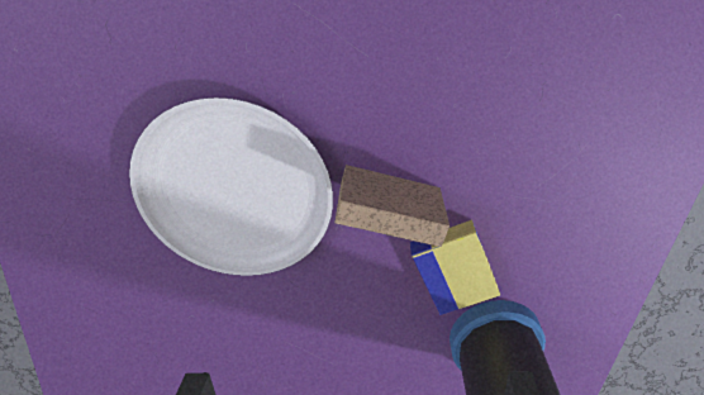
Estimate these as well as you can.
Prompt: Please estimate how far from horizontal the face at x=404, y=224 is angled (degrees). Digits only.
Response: 0

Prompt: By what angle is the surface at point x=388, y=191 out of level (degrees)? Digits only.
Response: 90

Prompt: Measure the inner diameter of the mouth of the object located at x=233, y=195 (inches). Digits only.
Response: 5.7

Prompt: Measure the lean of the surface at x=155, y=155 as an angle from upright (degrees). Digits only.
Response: 67

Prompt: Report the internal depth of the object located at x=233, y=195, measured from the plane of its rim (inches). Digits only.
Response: 0.4

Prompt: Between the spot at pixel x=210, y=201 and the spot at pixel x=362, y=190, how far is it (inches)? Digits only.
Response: 5.2

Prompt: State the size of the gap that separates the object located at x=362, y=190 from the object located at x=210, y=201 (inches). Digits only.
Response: 0.2

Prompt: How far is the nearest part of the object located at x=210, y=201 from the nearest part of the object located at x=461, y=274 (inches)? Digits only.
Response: 2.8

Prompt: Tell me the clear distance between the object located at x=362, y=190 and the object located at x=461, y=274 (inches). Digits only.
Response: 1.0

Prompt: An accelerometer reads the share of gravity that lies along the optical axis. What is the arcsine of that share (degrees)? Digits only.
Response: 62

